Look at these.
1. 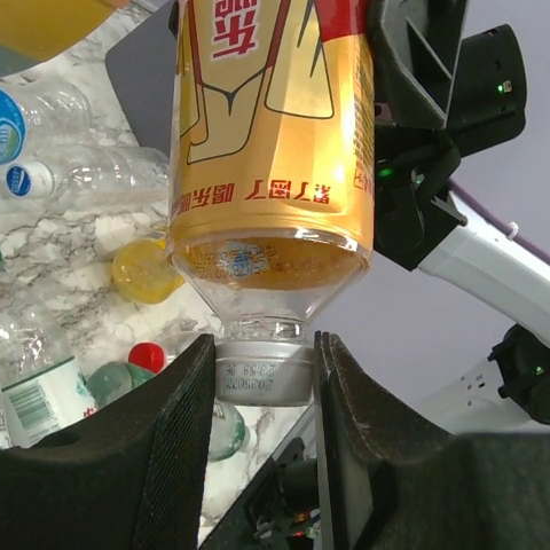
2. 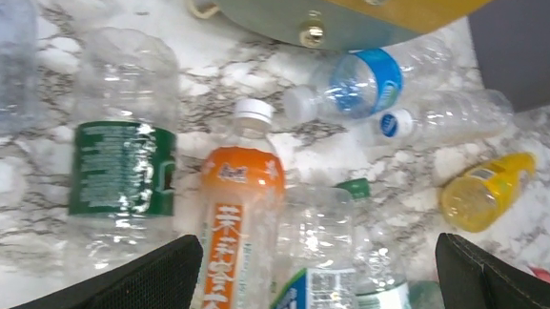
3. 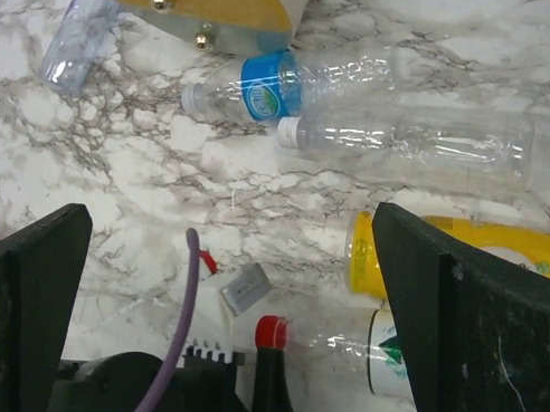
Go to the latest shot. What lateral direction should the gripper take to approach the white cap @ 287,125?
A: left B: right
B
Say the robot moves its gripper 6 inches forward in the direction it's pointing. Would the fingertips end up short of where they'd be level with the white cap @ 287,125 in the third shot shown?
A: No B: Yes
B
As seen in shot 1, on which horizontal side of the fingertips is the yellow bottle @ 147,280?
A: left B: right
A
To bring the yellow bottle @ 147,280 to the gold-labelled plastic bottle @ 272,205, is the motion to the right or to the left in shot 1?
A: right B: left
A
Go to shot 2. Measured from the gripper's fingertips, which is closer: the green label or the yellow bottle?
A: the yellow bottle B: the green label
B
